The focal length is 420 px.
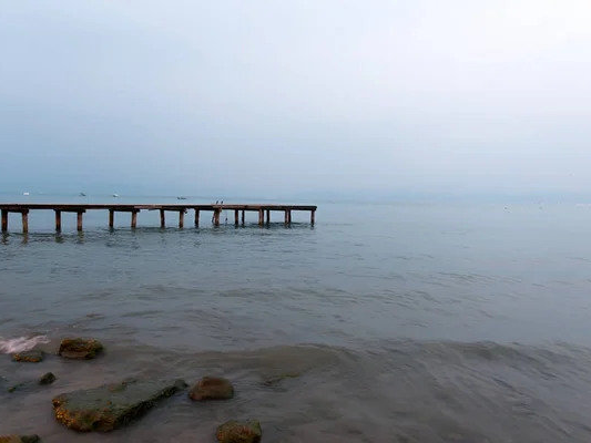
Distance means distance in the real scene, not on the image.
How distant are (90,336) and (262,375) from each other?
410 cm

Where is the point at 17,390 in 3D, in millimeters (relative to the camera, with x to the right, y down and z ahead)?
(-4073, 2480, 6184)

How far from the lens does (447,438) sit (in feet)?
17.8

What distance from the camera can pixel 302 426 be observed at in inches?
220

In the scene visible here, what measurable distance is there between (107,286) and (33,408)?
851 centimetres

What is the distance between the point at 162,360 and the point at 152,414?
214cm

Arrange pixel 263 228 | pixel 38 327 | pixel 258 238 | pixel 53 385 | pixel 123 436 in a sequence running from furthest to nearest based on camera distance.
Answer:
1. pixel 263 228
2. pixel 258 238
3. pixel 38 327
4. pixel 53 385
5. pixel 123 436

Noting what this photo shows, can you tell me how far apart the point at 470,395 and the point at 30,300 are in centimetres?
1122

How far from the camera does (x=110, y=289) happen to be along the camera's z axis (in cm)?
1332

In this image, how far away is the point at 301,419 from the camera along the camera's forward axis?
227 inches

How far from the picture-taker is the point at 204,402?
607 centimetres

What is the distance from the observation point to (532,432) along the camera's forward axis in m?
5.66

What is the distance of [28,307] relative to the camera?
10.9 meters

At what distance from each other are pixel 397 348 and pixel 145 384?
16.6ft

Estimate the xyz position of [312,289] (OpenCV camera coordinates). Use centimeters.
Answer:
(58, 235, 1432)

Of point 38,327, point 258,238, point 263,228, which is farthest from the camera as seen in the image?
point 263,228

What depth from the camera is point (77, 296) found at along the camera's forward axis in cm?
1233

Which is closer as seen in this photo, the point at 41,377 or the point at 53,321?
the point at 41,377

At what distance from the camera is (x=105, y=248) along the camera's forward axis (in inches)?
915

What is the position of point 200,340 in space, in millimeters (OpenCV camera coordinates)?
(-2007, 2517, 8822)

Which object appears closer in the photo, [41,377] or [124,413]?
[124,413]

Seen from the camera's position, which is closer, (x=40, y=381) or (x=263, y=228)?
(x=40, y=381)

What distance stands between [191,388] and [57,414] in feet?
5.89
